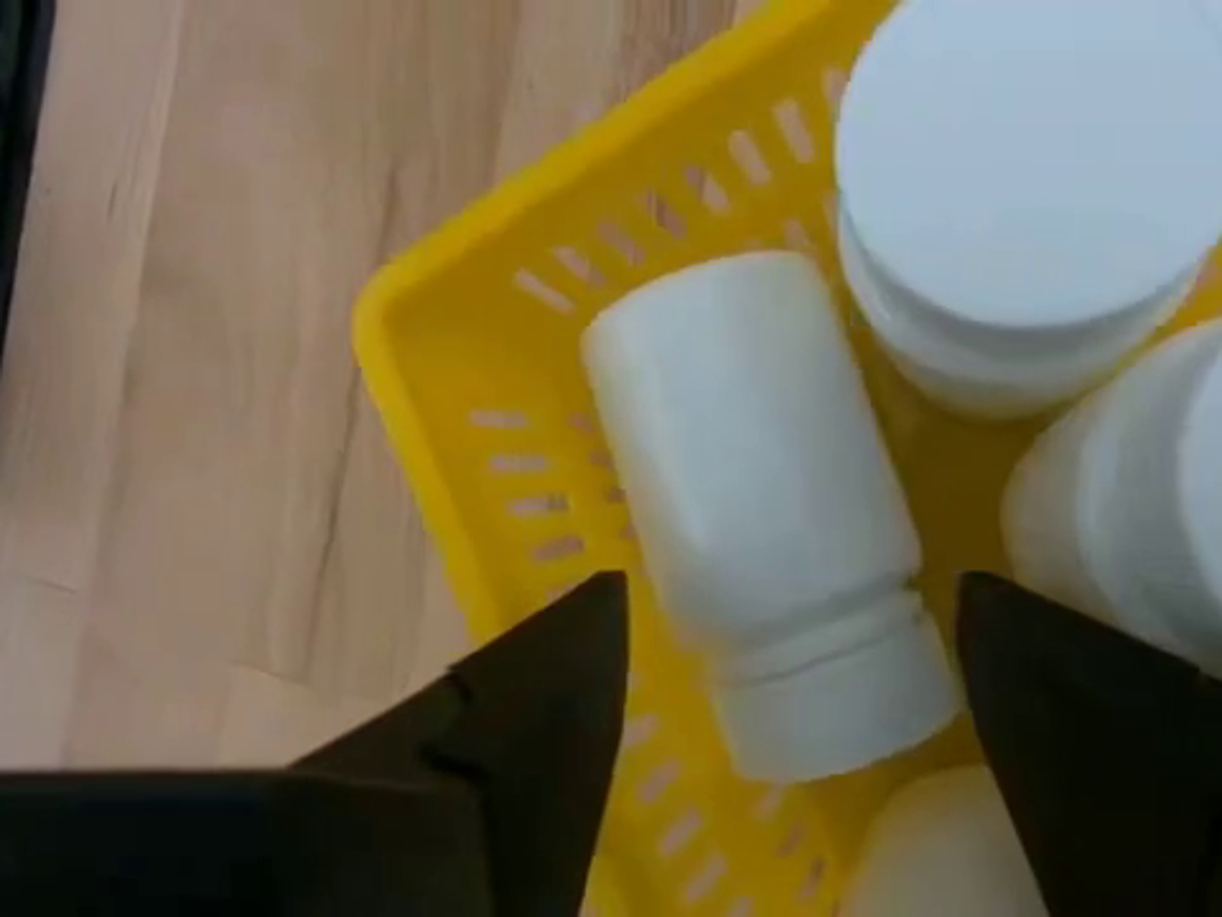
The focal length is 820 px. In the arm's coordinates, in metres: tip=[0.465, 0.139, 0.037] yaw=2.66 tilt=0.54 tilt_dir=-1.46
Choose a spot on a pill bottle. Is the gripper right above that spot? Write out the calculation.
Pill bottle: at (772, 520)
Spot straight below the gripper: (792, 605)
Error right in the image ≈ -0.001 m
Error up in the image ≈ 0.011 m
Image right, in the arm's axes = (cos(yaw), sin(yaw)) = (cos(2.66), sin(2.66)) = (-0.886, 0.463)
Image up, in the arm's axes = (-sin(yaw), cos(yaw)) = (-0.463, -0.886)
Move = error right · image right + error up · image up = -0.001 · (-0.886, 0.463) + 0.011 · (-0.463, -0.886) = (-0.004, -0.010) m
Target = tip + move = (0.465, 0.139) + (-0.004, -0.010) = (0.461, 0.129) m
Length of the move = √((-0.004)² + (-0.010)²) = 0.011 m
Lined up (within 0.02 m)? 0.011 < 0.02, so yes
